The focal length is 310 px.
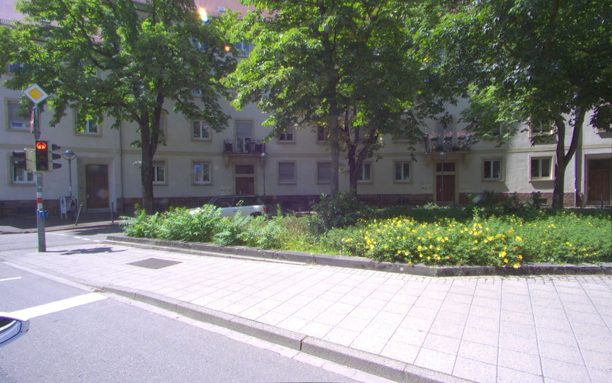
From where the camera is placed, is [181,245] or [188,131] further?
[188,131]

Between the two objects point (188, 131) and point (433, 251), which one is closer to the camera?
point (433, 251)

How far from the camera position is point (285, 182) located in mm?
24139

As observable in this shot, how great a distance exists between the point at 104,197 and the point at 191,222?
16057 millimetres

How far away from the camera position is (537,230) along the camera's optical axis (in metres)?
5.44

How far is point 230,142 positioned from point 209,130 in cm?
166

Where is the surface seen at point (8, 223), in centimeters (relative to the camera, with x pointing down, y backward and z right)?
(129, -1582, -1507)

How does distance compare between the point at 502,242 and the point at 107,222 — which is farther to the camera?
the point at 107,222

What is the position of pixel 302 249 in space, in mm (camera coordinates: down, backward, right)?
(1084, -6828, -79)

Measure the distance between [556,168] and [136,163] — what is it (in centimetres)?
2707

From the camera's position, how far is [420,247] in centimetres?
520

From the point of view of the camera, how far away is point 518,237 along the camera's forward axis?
5143 mm

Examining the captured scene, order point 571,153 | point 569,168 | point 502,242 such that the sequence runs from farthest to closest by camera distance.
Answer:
point 569,168
point 571,153
point 502,242

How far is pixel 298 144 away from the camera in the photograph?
24.0 metres

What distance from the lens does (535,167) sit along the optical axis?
85.6 feet

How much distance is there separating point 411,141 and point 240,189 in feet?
41.5

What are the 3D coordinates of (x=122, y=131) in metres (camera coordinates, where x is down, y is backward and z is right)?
(-4.12, -20.49, -12.06)

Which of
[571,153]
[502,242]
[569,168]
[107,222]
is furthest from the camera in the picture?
[569,168]

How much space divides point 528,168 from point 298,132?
16.7 meters

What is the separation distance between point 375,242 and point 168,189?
1951 cm

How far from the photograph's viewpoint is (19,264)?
7333 millimetres

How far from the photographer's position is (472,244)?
16.2 feet

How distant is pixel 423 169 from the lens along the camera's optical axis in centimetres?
2394
